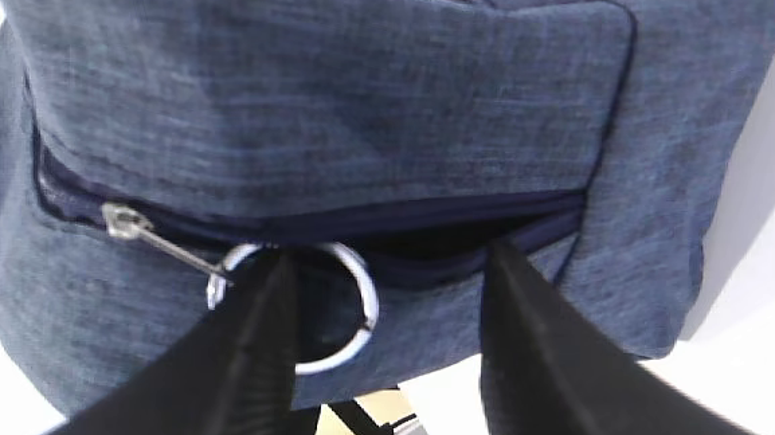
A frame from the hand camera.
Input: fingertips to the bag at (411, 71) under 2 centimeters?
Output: no
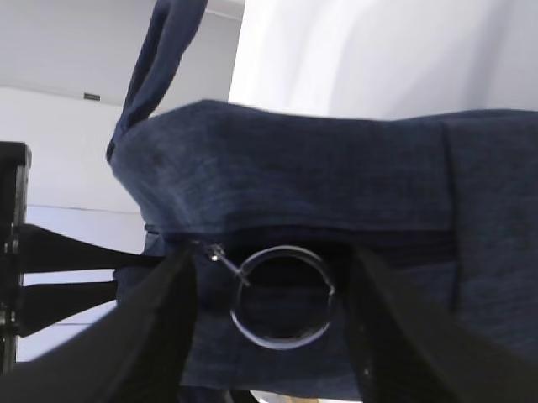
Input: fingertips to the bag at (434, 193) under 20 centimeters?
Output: yes
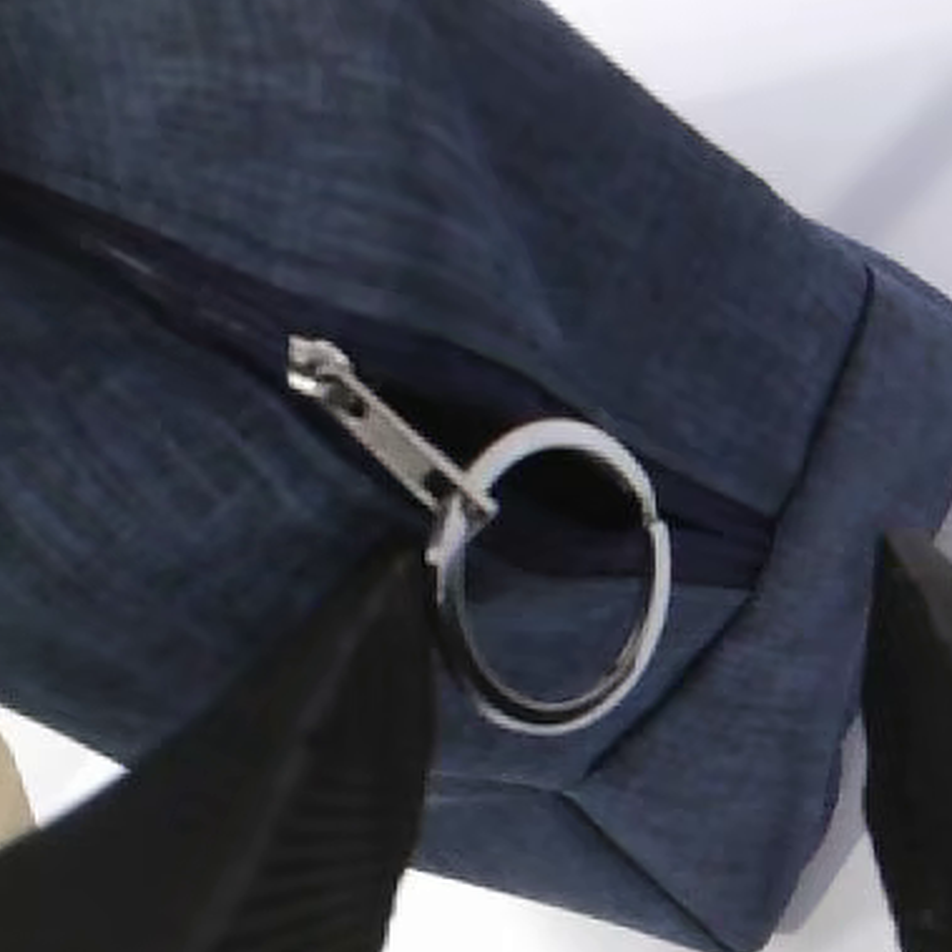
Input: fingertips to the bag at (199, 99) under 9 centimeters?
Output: yes
